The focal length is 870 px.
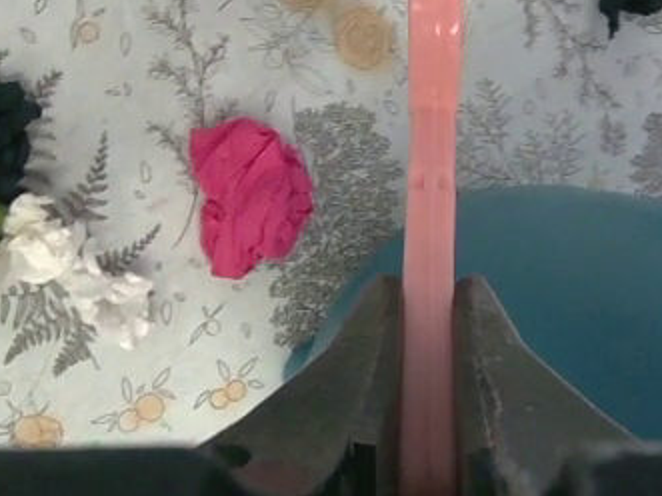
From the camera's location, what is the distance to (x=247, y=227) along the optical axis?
362 millimetres

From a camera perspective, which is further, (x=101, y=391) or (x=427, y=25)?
(x=101, y=391)

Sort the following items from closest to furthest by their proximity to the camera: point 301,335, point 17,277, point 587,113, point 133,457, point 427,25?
point 133,457
point 427,25
point 17,277
point 301,335
point 587,113

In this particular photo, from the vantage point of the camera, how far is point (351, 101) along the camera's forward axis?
0.384 m

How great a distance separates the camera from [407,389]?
111 millimetres

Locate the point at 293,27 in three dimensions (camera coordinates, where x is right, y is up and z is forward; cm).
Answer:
(-1.5, 9.4, 36.8)

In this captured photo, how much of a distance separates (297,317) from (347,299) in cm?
2.4

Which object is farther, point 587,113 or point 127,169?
point 587,113

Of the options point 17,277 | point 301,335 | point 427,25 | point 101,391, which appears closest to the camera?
point 427,25

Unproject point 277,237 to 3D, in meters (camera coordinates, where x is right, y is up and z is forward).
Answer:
(-0.021, 0.005, 0.366)

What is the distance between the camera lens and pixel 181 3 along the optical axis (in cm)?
35.0

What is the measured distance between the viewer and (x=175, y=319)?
378mm

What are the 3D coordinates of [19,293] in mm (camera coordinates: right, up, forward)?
(-120, -17, 354)

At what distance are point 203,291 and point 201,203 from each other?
38 mm

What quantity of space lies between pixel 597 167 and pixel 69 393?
0.273 meters

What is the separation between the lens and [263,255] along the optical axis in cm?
37.1

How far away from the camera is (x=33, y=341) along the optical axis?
0.359 metres

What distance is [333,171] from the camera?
38.8cm

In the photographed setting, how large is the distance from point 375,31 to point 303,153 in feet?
0.208

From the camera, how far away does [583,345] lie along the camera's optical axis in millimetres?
216

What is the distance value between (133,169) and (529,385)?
28.6cm

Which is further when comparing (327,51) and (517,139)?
(517,139)

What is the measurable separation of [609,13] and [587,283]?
0.745 feet
